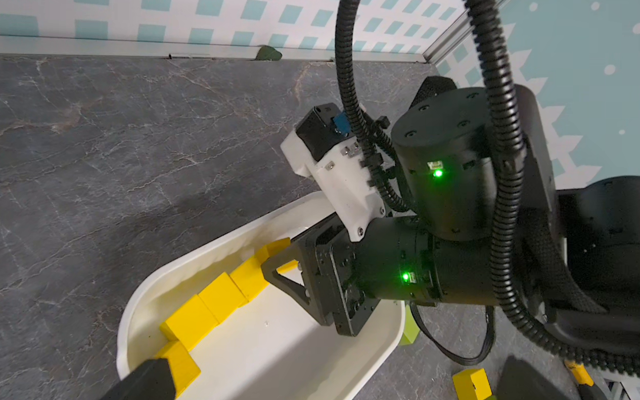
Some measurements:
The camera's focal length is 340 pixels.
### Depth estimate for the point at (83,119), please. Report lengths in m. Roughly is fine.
0.32 m

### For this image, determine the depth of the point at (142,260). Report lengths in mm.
309 mm

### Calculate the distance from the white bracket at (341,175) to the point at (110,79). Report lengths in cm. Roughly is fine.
27 cm

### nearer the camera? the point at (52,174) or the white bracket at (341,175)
the white bracket at (341,175)

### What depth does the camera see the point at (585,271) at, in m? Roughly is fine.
0.17 m

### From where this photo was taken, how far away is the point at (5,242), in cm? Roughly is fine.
27 cm

